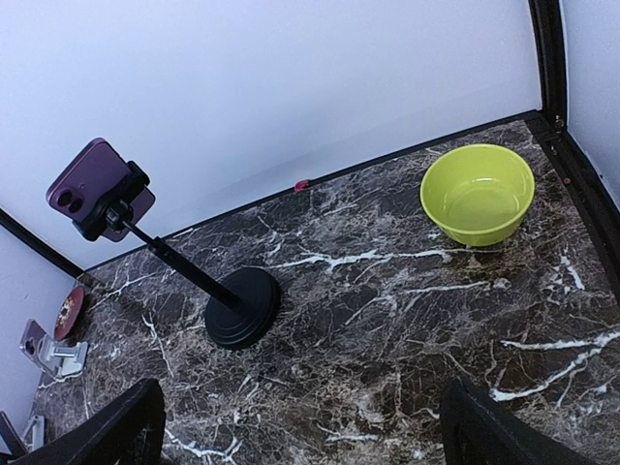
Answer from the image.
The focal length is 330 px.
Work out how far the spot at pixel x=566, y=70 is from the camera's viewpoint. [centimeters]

The image puts the spot at pixel x=566, y=70 at a depth of 29.0 cm.

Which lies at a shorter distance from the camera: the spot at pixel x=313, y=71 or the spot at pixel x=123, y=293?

From the camera's viewpoint, the closer of the spot at pixel x=313, y=71 and the spot at pixel x=123, y=293 is the spot at pixel x=313, y=71.

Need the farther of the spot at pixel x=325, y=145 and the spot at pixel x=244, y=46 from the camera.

Of the spot at pixel x=325, y=145 and the spot at pixel x=244, y=46, the more remote from the camera is the spot at pixel x=325, y=145.

